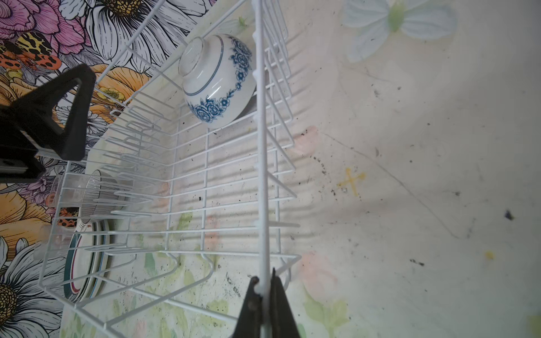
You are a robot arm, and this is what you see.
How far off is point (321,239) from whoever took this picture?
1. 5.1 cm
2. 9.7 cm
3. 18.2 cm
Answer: 3
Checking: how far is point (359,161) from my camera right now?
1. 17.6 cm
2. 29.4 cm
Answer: 1
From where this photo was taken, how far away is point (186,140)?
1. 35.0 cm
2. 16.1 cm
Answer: 1
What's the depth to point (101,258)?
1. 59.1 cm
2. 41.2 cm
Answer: 2
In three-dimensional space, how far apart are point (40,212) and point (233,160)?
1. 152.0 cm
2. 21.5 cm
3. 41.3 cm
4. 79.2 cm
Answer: 4
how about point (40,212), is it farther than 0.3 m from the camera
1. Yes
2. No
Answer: 1
